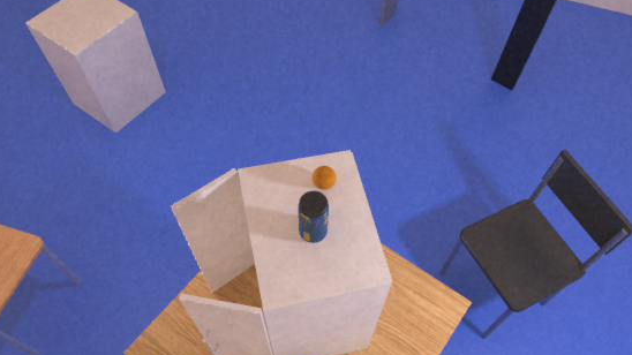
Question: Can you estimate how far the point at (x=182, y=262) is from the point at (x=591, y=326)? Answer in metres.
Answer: Approximately 2.14 metres.

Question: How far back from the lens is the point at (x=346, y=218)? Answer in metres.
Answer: Looks like 1.26 metres.

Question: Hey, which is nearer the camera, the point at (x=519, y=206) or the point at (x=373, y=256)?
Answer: Closer: the point at (x=373, y=256)

